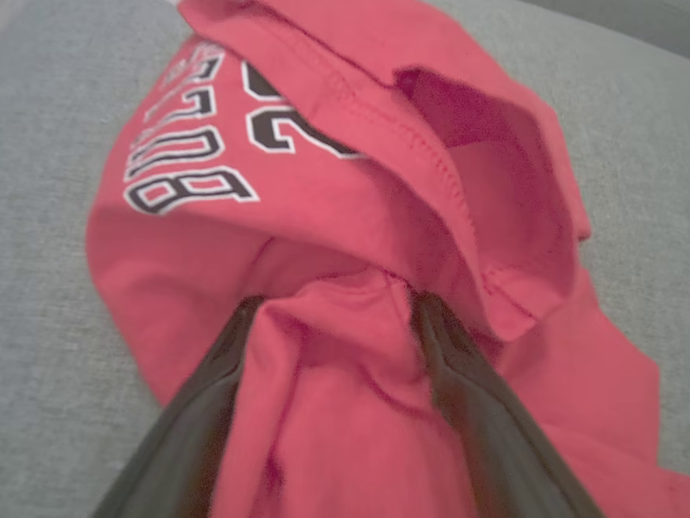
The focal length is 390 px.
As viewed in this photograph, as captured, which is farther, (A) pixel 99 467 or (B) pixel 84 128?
(B) pixel 84 128

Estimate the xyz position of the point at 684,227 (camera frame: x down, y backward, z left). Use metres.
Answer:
(-0.012, -0.149, -0.133)

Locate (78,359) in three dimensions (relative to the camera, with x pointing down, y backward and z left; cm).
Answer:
(2.6, -9.7, 6.9)

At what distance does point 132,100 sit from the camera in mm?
135

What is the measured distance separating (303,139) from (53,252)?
8.1cm

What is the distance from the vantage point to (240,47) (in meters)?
0.094

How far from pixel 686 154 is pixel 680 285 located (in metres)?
0.073

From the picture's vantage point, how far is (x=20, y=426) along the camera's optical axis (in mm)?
89

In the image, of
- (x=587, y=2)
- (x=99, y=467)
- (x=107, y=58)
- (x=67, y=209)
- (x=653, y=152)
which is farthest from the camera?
(x=587, y=2)

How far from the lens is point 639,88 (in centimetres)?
18.5

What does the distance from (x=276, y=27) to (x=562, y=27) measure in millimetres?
172

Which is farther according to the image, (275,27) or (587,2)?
(587,2)

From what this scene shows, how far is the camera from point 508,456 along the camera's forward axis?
60 mm

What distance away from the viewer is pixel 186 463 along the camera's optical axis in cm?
5.9

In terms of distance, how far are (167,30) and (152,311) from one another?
0.400 ft

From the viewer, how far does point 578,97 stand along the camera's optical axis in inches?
6.75

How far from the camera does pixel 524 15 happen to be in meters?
0.194

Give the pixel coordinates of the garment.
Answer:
(325, 209)
